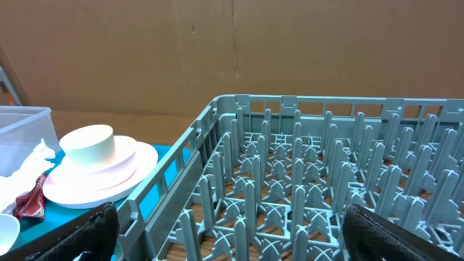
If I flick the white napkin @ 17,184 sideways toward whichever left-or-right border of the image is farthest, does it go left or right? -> right
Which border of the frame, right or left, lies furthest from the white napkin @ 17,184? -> right
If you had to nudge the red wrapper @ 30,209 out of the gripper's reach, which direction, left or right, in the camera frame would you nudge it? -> left
